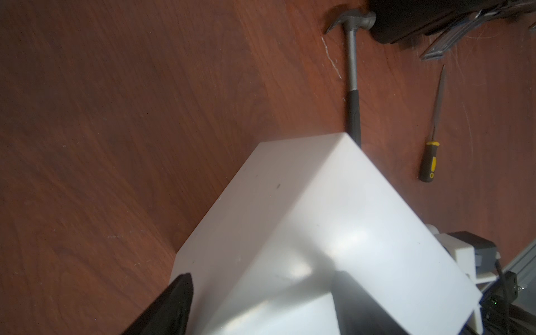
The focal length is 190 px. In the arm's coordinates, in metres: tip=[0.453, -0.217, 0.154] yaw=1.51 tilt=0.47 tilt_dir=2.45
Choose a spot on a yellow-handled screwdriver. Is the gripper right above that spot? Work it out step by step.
Yellow-handled screwdriver: pixel (427, 171)
Going straight down, the gripper lands at: (264, 275)
Offset right in the picture: about 0.316 m
Offset up in the picture: about 0.028 m
Picture right, in the arm's axes = (cos(yaw), sin(yaw)) = (cos(1.51), sin(1.51)) = (0.061, 0.998)
Picture up, in the arm's axes = (-sin(yaw), cos(yaw)) = (-0.998, 0.061)
Move = offset right * picture right + offset up * picture up = 0.316 * (0.061, 0.998) + 0.028 * (-0.998, 0.061) = (-0.009, 0.317) m
New position = tip + move = (0.453, -0.217) + (-0.009, 0.317) = (0.444, 0.100) m
Distance to move = sqrt((-0.009)^2 + 0.317^2) = 0.317 m
Lined up (within 0.02 m)? 0.317 >= 0.02, so no
